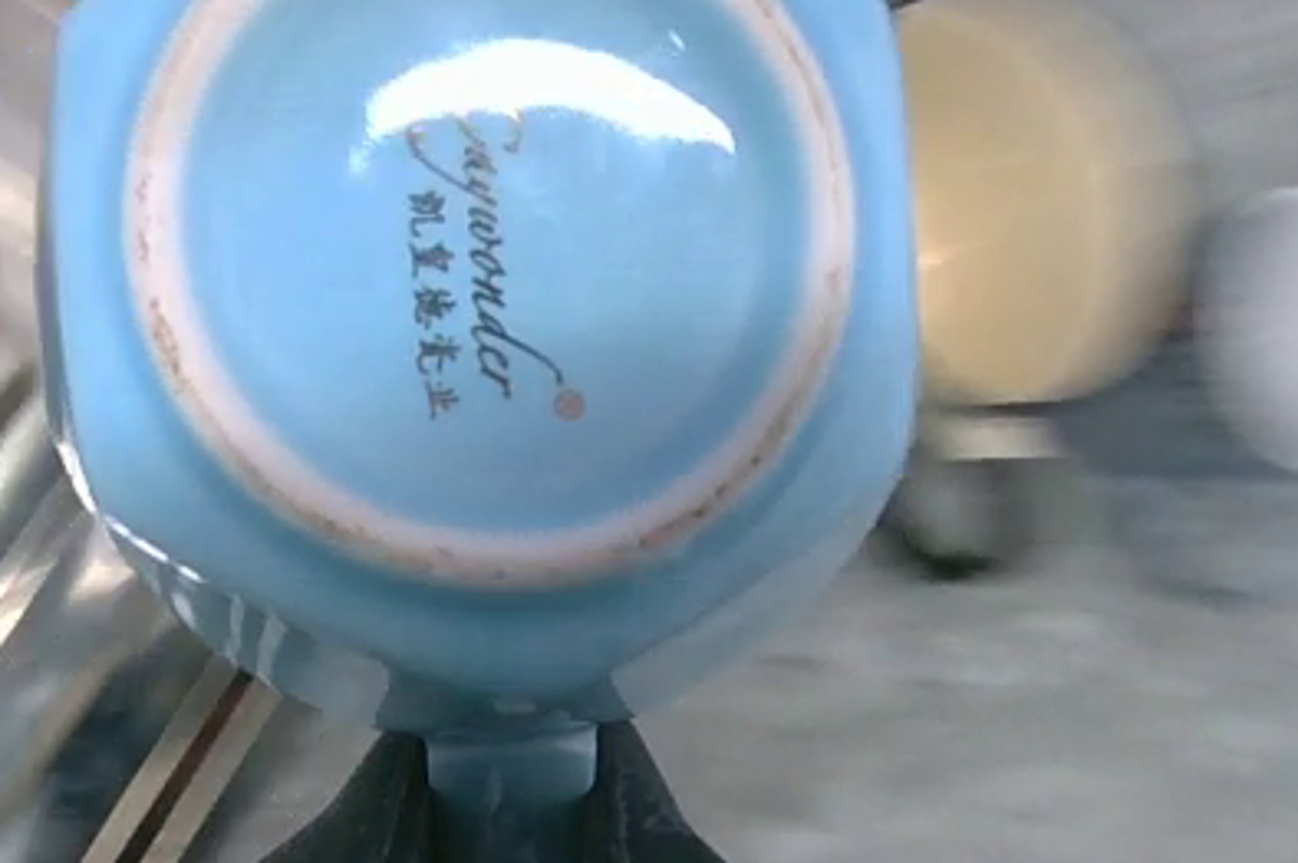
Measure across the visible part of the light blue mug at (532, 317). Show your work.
Actual span ≈ 6.6 cm
Endpoints: (169, 604), (891, 35)
Span in the image = sqrt((891 - 169)^2 + (604 - 35)^2) = 919 px
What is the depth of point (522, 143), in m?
0.08
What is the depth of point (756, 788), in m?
0.33
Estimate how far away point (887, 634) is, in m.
0.35
